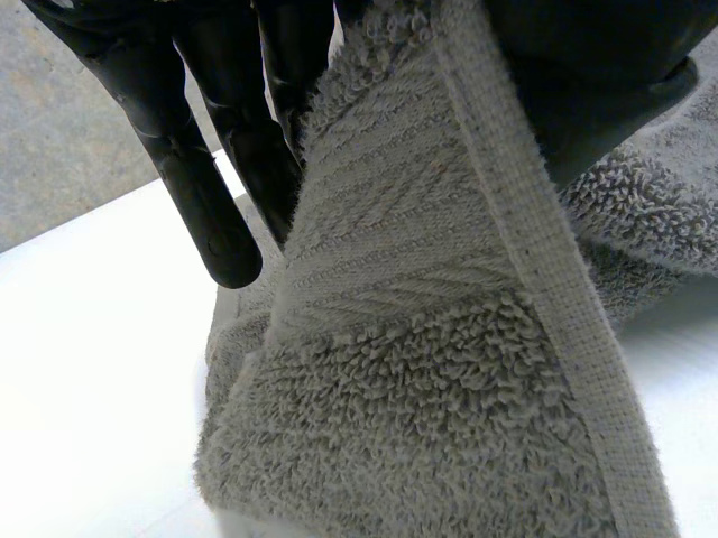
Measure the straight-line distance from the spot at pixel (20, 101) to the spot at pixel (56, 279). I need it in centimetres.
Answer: 22.7 cm
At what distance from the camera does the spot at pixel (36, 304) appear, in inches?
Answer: 16.9 in
